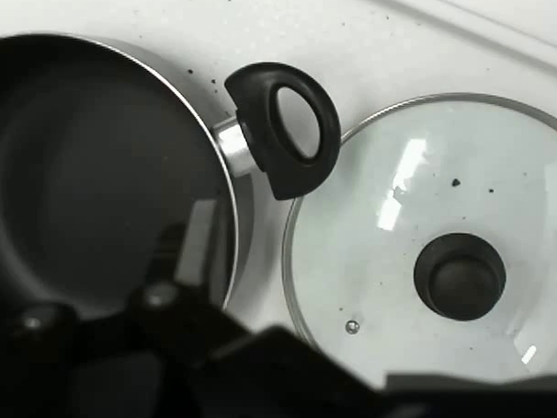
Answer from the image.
Query: With scissors working up from the picture's bottom, which of the lid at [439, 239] or the pot handle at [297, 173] do they reach first? Format: JSON
Result: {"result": "the lid"}
Query: Seen from the camera, does reaching the lid from its right put the hand between the pot handle and the lid? Format: JSON
Result: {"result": "no"}
Query: Hit the lid sideways toward the nearest side edge of the frame. Which way is that, left or right? Format: JSON
Result: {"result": "right"}
